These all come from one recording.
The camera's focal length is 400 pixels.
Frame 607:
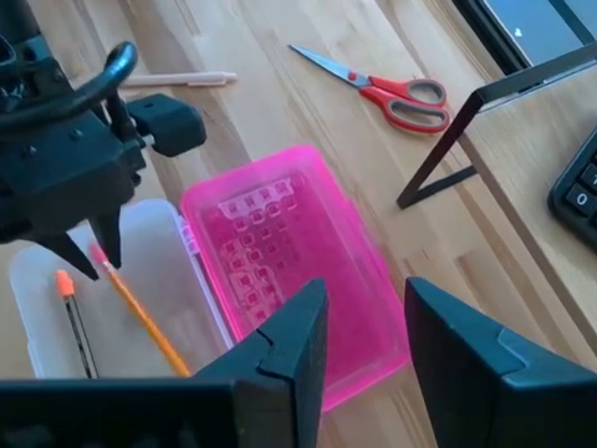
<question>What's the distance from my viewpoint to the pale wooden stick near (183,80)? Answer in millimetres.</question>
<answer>about 428 millimetres</answer>
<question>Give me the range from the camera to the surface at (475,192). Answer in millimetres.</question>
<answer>about 411 millimetres</answer>
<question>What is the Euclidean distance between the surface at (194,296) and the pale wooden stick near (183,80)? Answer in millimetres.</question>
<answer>about 224 millimetres</answer>
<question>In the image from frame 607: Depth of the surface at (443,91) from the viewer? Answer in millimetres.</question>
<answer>about 438 millimetres</answer>
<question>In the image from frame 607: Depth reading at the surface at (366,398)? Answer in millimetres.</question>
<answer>about 342 millimetres</answer>
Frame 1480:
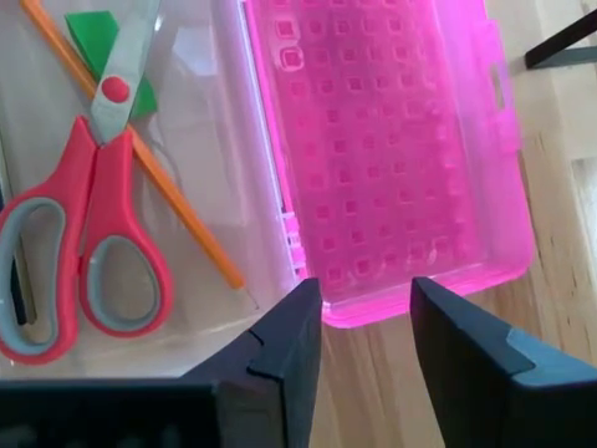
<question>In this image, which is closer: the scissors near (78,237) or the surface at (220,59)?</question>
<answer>the scissors near (78,237)</answer>
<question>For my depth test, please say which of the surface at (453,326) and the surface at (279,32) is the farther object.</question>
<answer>the surface at (279,32)</answer>
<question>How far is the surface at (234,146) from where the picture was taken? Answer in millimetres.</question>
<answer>about 214 millimetres</answer>
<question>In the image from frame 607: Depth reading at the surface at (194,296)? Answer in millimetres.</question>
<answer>about 363 millimetres</answer>
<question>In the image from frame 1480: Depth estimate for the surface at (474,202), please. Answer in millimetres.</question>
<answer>about 243 millimetres</answer>
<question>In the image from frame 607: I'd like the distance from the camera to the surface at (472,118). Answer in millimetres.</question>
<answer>about 249 millimetres</answer>
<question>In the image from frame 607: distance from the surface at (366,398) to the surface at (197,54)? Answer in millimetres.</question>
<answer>about 387 millimetres</answer>
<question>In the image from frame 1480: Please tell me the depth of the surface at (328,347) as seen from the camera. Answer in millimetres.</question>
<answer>about 218 millimetres</answer>
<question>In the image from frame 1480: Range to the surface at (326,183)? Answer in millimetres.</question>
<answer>about 222 millimetres</answer>
